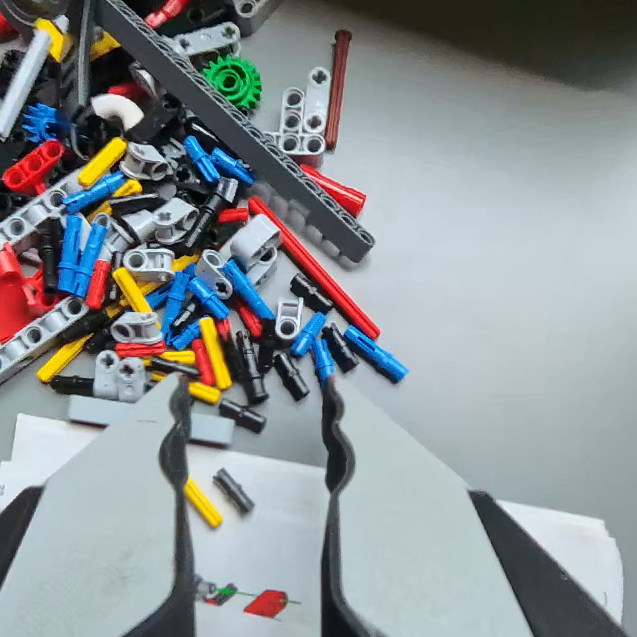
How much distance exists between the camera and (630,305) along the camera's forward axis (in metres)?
0.186

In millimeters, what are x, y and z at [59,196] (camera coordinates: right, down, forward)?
(-88, -38, 178)

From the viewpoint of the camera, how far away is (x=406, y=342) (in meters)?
0.179

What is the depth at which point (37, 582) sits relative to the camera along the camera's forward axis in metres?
0.064

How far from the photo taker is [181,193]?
18.4cm

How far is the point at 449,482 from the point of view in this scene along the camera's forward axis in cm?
9.5

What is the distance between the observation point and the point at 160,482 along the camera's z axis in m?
0.087

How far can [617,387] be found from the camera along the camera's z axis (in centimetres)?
17.7

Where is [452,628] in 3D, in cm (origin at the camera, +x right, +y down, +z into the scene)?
(1.8, 4.2, 6.5)

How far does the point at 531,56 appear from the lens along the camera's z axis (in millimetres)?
212

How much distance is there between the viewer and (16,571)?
6.6 cm

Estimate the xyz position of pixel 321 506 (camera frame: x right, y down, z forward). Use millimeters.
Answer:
(0, 61, 160)
